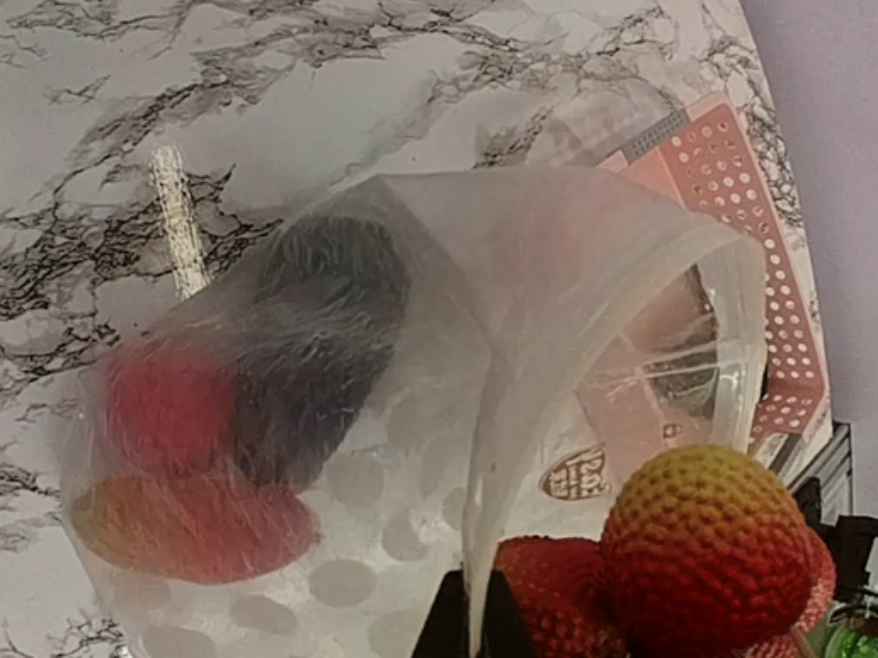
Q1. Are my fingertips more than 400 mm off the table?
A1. No.

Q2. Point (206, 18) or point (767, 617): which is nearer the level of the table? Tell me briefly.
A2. It's point (206, 18).

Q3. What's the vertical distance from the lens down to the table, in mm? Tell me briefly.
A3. It's 310 mm up.

